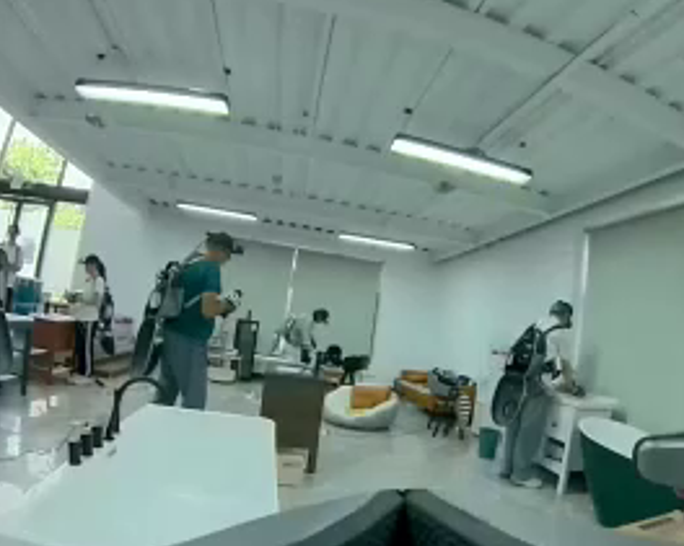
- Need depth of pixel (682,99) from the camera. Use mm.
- Depth: 1923 mm.
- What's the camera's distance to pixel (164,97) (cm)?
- 257.1 cm from the camera.
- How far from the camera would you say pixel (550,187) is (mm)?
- Looks like 3717 mm.
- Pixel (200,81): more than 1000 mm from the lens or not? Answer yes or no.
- yes
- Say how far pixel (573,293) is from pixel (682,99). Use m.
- roughly 2.288 m
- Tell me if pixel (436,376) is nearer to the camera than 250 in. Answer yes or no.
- yes
